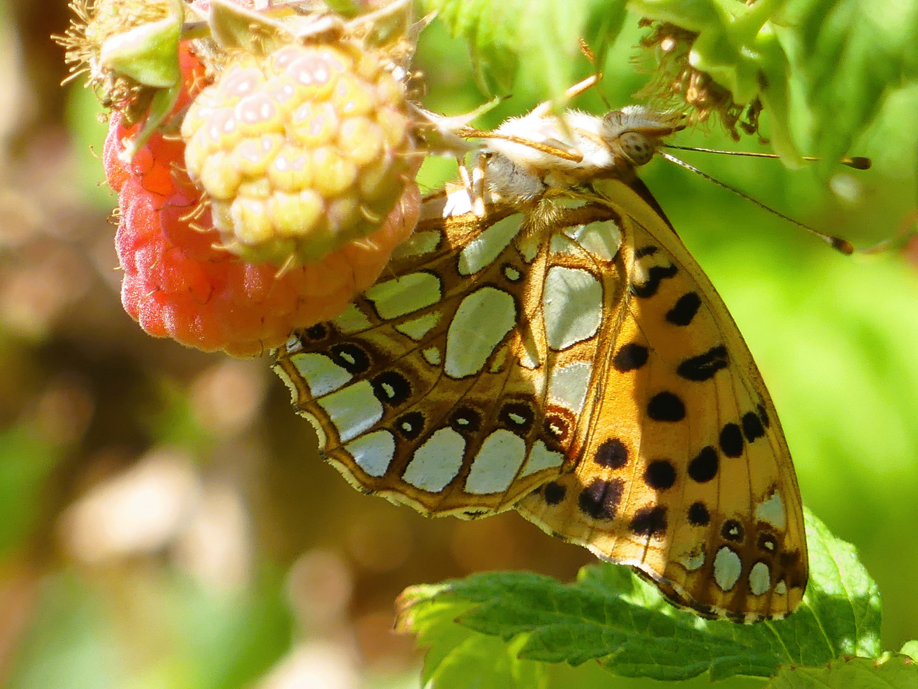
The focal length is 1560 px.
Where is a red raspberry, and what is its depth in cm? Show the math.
Location: (214, 275)
Endpoints: (120, 215), (343, 306)
Size in the image = √((343 - 120)² + (306 - 215)²) = 241 px
Real size ≈ 1.2 cm
Depth = focal length · real size / size in the image = 1560 · 1.2 / 241 = 7.8 cm
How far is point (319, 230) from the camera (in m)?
0.07
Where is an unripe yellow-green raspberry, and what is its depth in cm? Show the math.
Location: (299, 150)
Endpoints: (213, 211), (398, 83)
Size in the image = √((398 - 213)² + (211 - 83)²) = 225 px
Real size ≈ 1.0 cm
Depth = focal length · real size / size in the image = 1560 · 1.0 / 225 = 6.9 cm
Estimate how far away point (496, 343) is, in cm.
9.3
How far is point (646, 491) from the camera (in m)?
0.09
